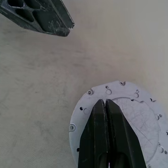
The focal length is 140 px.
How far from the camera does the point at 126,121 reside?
0.247ft

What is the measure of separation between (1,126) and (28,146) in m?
0.031

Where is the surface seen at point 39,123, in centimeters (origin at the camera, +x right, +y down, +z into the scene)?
(-4.2, 3.7, 13.1)

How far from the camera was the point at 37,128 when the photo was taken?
0.128m

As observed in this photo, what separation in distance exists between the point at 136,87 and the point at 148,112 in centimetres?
2.4

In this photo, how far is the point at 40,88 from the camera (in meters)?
0.147

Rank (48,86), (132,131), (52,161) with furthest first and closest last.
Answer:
(48,86)
(52,161)
(132,131)

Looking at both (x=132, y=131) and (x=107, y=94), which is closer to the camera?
(x=132, y=131)

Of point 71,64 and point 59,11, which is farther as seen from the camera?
point 71,64

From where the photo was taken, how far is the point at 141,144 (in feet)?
0.301

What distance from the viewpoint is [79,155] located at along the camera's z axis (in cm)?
6.3

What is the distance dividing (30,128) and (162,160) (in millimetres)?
111

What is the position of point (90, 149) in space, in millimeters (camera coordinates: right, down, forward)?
(3, 30, 62)

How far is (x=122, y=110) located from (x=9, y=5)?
106mm

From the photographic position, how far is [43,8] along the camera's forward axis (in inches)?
3.48

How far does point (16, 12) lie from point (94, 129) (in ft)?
0.302

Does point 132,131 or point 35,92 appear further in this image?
point 35,92

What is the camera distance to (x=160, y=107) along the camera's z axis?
113 millimetres

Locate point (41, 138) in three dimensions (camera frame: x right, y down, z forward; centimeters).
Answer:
(-3.8, 4.9, 12.4)

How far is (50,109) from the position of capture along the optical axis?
0.456 feet

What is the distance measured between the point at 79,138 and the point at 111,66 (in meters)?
0.114

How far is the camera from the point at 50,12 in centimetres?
9.0

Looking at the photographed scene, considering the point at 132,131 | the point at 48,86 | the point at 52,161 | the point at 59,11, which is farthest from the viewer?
the point at 48,86
